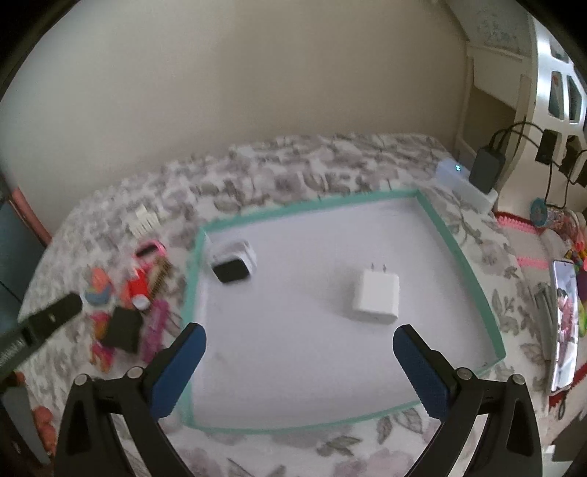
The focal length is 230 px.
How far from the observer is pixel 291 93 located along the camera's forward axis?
1.346 ft

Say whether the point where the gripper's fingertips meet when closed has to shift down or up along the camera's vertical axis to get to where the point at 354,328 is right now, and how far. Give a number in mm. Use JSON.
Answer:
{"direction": "down", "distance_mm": 29}

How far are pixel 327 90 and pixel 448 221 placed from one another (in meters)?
0.381

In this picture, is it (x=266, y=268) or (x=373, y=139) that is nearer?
(x=266, y=268)

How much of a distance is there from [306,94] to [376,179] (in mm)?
281

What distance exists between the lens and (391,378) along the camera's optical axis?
0.165 m

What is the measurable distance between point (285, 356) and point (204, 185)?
31.7 centimetres

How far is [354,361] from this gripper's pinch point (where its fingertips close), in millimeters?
90

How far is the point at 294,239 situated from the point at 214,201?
173 mm

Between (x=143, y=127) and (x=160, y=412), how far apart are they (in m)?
0.697

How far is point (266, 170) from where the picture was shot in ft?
1.244

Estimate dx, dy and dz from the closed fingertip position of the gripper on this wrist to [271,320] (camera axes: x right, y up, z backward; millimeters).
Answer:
(-27, -24, -86)

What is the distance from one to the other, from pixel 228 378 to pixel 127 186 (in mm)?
622

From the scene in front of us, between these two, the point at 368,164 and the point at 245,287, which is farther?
the point at 368,164

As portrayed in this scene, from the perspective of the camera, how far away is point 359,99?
40.9 cm

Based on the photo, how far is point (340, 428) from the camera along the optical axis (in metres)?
0.148

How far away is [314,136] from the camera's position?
44.5 cm

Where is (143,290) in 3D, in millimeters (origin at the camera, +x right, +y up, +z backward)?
(-182, -38, -221)

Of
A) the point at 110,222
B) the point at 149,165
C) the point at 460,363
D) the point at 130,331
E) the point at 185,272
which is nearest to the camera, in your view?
the point at 460,363

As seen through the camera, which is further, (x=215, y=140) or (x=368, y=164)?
(x=215, y=140)

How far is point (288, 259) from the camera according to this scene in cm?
25.6

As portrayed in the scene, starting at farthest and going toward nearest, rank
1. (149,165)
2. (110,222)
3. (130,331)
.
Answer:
(149,165) → (110,222) → (130,331)

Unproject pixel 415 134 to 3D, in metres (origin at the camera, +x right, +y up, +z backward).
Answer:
(0.277, 0.292, -0.421)

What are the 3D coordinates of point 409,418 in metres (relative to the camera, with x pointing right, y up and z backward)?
(0.097, -0.139, -0.141)

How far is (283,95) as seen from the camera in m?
0.414

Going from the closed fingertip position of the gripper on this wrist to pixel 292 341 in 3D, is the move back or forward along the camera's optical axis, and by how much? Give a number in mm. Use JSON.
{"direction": "forward", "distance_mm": 71}

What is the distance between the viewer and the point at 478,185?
25.1 centimetres
